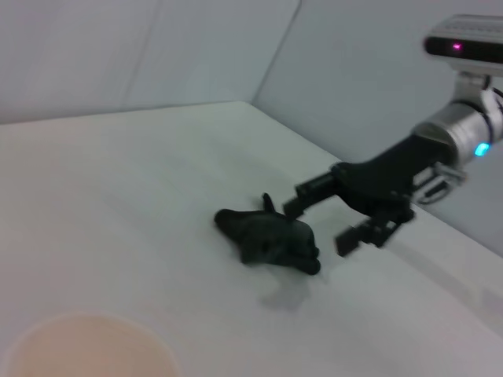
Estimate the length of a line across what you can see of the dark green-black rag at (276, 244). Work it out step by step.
Actual size: about 11.0 cm
Edge pixels: (230, 209), (315, 274)
Size in the image = sqrt((315 - 230)^2 + (274 - 209)^2) = 107 px
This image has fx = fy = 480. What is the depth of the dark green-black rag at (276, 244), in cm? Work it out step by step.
Distance = focal length * actual size / size in the image = 480 * 11.0 / 107 = 49.3 cm
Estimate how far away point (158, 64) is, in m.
0.639
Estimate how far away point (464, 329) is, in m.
0.547
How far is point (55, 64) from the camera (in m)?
0.495
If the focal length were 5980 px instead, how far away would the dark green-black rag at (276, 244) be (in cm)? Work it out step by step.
Distance = focal length * actual size / size in the image = 5980 * 11.0 / 107 = 614.8 cm
